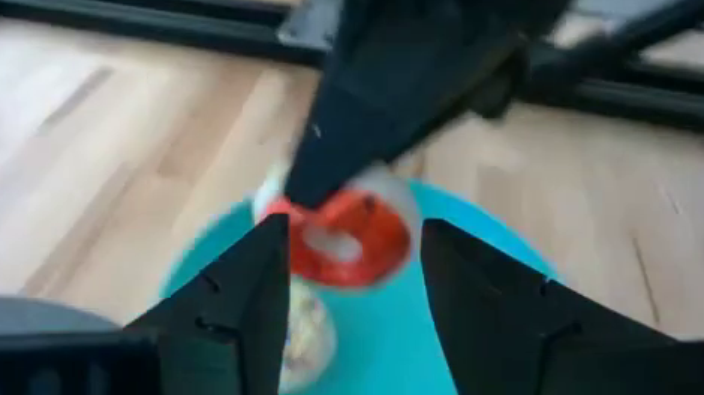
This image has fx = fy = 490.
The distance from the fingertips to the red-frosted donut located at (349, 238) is 0.03m.
